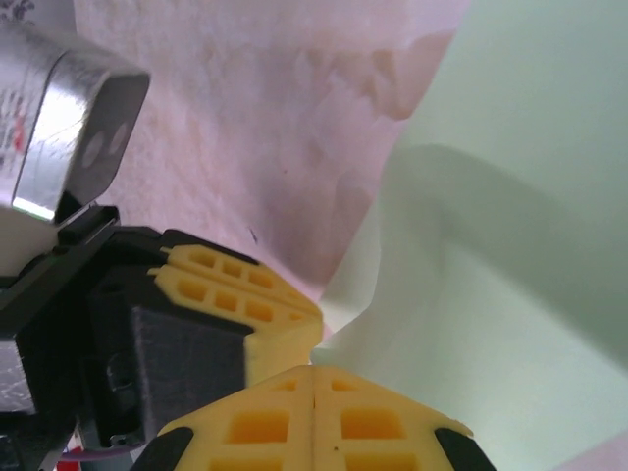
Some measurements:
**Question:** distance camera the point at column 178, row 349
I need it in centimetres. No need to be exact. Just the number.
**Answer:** 12

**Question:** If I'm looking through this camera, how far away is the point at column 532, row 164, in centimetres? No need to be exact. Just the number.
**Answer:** 10

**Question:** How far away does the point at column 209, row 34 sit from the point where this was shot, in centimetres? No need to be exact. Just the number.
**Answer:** 22

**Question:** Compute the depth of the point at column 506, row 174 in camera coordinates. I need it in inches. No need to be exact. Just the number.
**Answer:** 4

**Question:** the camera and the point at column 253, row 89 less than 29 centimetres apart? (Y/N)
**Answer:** Y.

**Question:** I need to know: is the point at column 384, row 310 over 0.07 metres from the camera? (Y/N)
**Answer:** Y.

